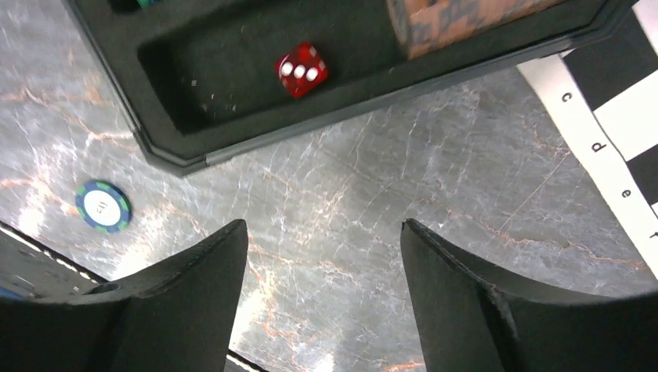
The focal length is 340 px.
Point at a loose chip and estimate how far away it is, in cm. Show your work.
Position in the image: (103, 206)
Opposite edges: (79, 190), (129, 223)
Apparent size = sqrt((129 - 79)^2 + (223 - 190)^2) = 60 px
Actual size: about 4.1 cm
Depth = focal length * actual size / apparent size = 340 * 4.1 / 60 = 23.2 cm
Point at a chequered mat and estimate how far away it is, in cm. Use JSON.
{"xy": [577, 70], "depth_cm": 17.6}
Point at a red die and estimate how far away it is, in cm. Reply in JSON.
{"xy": [301, 70], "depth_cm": 14.0}
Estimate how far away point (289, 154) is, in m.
0.212
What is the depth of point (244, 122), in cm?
14.5
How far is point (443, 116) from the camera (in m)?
0.194
